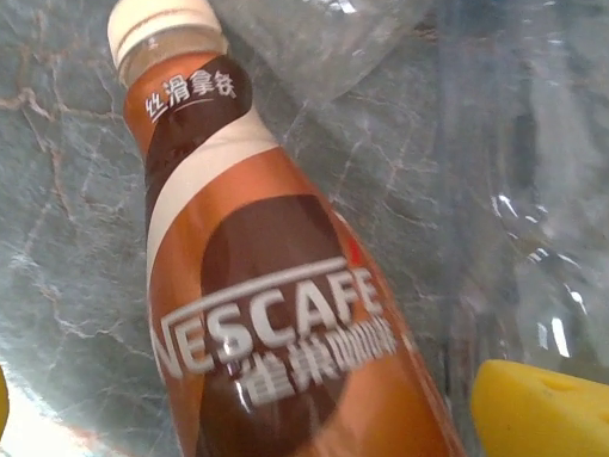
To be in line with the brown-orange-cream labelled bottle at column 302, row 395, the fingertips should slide 1.1 cm to the right.
